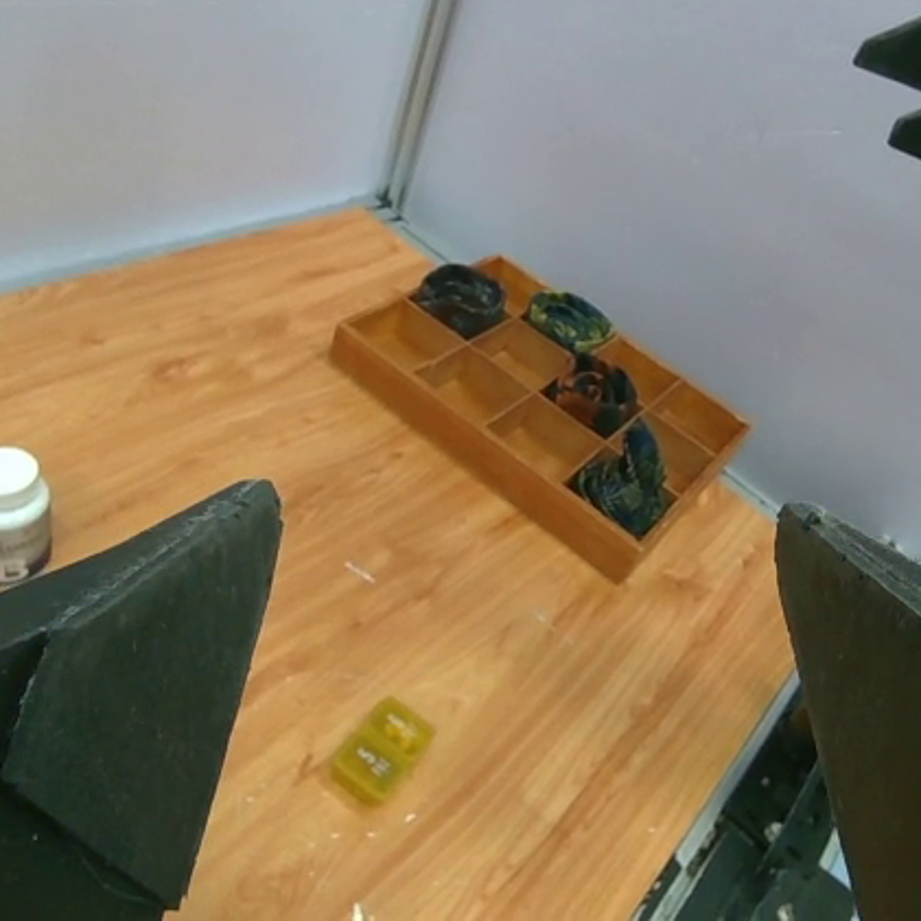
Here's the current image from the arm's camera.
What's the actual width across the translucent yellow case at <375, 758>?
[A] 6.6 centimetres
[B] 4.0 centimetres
[B]
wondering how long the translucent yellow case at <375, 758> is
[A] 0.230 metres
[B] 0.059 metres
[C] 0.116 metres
[B]
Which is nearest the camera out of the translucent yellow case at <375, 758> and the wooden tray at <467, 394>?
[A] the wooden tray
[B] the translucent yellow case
[B]
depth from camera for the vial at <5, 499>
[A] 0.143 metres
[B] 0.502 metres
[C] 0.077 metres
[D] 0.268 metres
[B]
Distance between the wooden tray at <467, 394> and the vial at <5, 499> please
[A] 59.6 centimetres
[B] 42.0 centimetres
[B]
